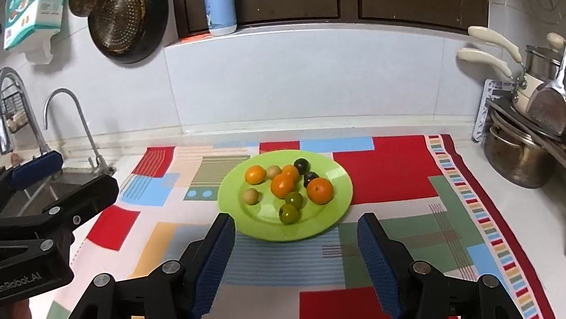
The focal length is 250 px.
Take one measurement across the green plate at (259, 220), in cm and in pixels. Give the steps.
True span ~ 21.4 cm
Opposite edges: (218, 195), (351, 195)
Span in the image = 351 - 218 = 133 px
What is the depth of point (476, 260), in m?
0.263
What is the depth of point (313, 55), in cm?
45.9
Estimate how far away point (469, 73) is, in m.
0.458
